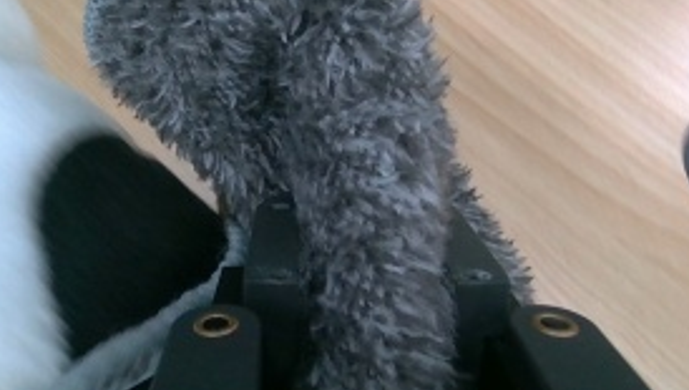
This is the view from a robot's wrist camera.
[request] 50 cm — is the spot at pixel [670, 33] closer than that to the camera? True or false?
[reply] true
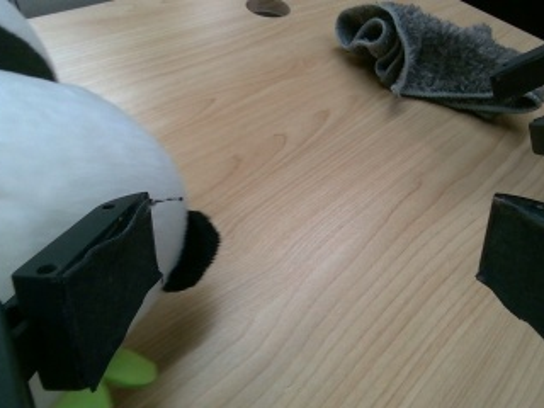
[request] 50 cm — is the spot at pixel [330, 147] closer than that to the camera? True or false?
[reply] true
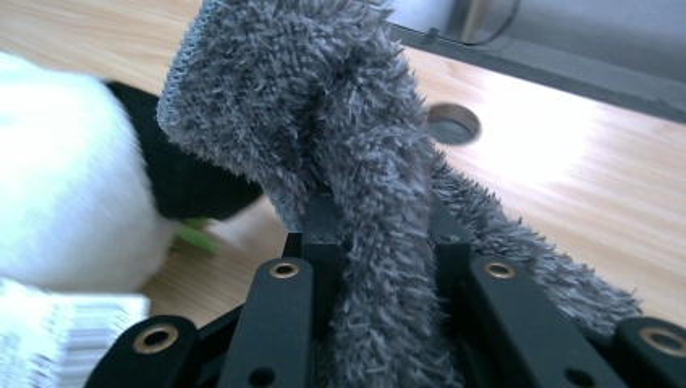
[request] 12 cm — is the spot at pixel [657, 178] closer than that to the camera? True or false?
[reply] false
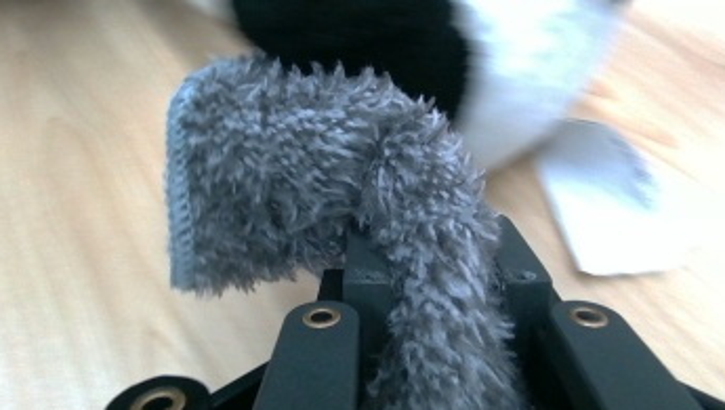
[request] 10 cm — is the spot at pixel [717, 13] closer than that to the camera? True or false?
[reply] false
